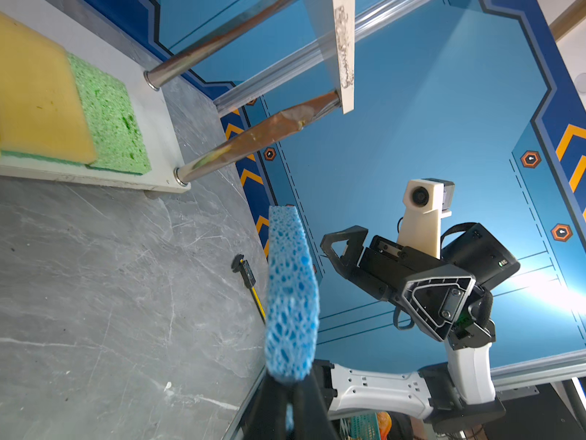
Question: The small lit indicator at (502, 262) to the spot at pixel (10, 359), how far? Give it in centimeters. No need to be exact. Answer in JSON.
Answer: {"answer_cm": 50}

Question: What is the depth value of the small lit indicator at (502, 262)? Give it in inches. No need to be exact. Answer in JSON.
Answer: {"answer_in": 12}

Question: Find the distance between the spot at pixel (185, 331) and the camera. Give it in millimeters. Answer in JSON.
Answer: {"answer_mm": 387}

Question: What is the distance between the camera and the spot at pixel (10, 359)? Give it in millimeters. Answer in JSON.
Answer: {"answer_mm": 203}

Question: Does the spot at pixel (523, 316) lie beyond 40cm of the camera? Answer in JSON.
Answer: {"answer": true}

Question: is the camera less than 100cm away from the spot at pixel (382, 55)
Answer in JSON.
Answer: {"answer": true}

